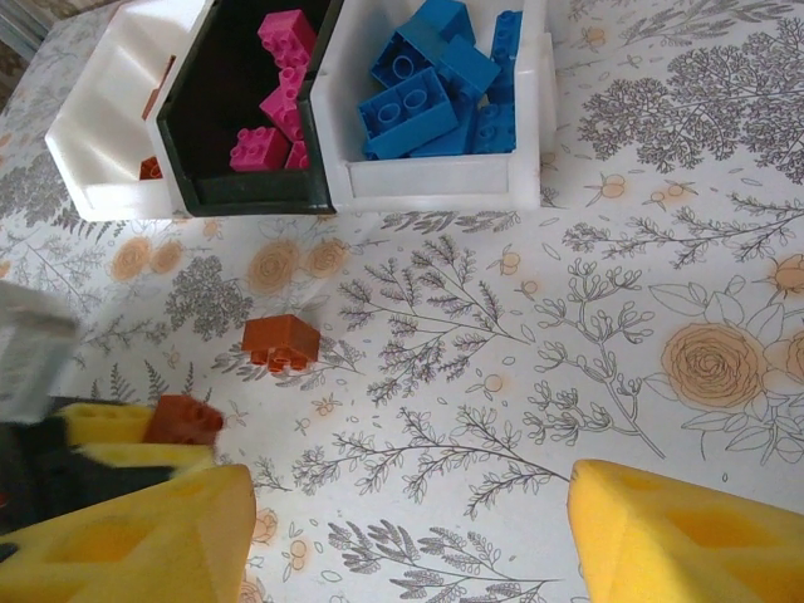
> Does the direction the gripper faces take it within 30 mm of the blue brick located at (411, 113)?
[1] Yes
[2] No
2
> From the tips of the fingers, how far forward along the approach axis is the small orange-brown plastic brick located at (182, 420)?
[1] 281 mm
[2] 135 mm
2
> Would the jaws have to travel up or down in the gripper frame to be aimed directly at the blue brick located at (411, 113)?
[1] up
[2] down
1
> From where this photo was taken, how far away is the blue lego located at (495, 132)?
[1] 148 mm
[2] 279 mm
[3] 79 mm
2
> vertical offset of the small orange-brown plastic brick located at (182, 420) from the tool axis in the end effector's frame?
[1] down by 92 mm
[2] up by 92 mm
1
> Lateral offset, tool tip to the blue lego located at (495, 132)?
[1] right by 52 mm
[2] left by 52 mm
1
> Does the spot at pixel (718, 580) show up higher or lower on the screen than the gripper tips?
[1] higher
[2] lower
2
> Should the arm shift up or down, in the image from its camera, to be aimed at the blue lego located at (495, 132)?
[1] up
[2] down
1
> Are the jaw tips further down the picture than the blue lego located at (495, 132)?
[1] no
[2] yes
2
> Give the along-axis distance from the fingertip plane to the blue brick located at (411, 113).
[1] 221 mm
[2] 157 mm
1
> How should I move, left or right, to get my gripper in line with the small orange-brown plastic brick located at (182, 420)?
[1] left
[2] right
1
